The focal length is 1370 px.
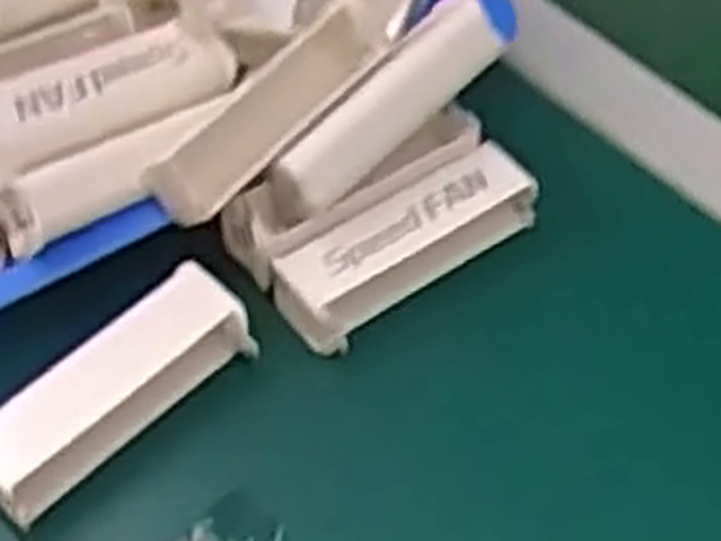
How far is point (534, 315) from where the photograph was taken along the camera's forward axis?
51.7cm

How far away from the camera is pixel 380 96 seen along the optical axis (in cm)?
49.5

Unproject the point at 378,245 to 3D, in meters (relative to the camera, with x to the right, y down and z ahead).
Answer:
(0.007, -0.009, 0.500)

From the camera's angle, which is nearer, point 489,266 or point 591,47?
point 489,266

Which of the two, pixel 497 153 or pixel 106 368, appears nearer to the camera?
pixel 106 368

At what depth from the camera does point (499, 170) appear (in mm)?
520

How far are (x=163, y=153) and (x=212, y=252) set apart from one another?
41mm

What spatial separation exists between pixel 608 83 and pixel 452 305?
17.0 centimetres

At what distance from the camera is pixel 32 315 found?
0.483 m

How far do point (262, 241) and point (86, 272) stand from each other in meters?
0.063

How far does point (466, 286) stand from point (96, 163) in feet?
0.478

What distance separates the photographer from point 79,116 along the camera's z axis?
1.671 ft

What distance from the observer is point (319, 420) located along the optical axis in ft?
1.647

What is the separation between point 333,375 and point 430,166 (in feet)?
0.287

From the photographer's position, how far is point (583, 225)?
0.524m

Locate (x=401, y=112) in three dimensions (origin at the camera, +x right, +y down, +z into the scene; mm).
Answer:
(15, -57, 495)

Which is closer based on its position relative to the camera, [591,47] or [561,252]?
[561,252]

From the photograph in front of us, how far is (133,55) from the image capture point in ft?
1.712

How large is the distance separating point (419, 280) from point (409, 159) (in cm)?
4.6

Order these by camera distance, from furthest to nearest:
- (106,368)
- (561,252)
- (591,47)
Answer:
1. (591,47)
2. (561,252)
3. (106,368)

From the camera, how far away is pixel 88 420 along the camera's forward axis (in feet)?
1.522

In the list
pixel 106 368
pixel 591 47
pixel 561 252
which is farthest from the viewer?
pixel 591 47

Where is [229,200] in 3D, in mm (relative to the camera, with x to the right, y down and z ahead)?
(-47, -26, 498)
